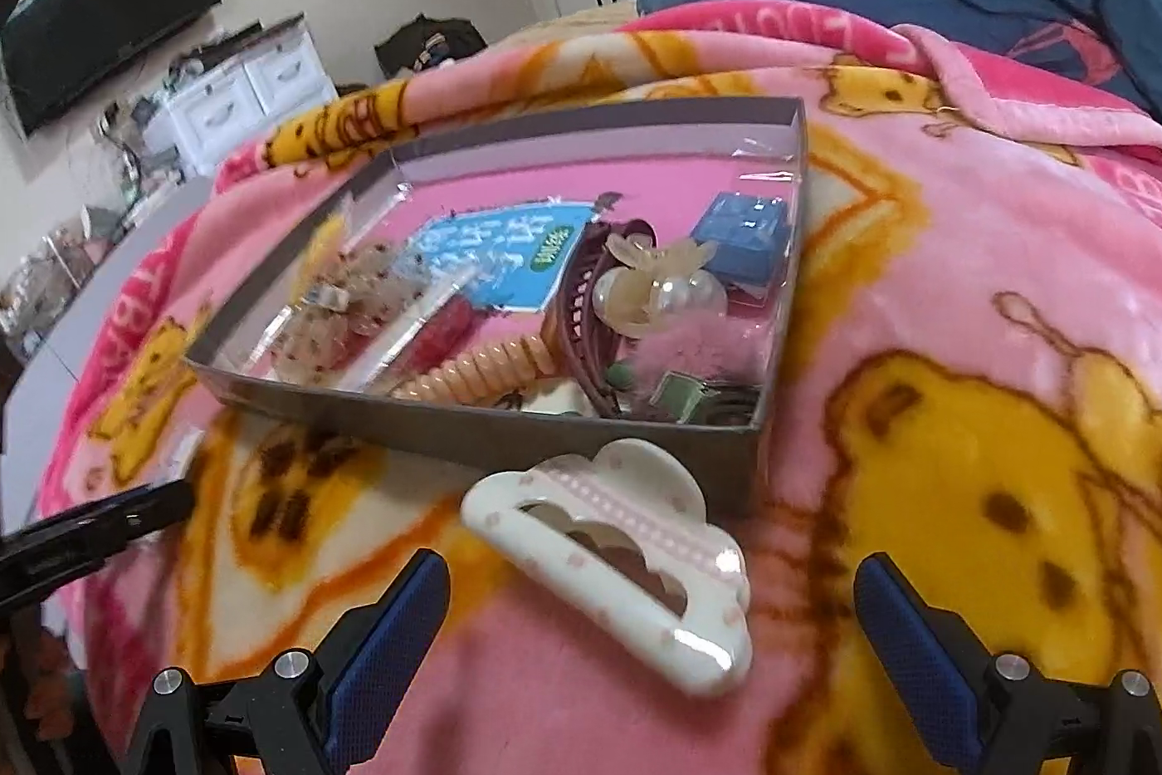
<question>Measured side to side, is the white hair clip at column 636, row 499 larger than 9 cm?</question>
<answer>Nope.</answer>
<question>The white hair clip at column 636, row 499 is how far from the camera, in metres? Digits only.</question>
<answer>0.114</answer>
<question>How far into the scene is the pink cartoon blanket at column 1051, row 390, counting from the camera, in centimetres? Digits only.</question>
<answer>13.2</answer>
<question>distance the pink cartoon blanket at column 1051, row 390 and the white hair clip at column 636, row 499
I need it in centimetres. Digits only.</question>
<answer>14.1</answer>
